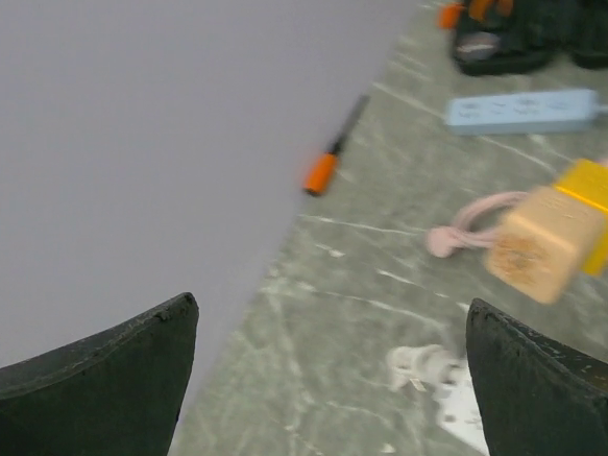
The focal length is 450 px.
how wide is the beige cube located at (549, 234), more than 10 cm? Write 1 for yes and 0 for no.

0

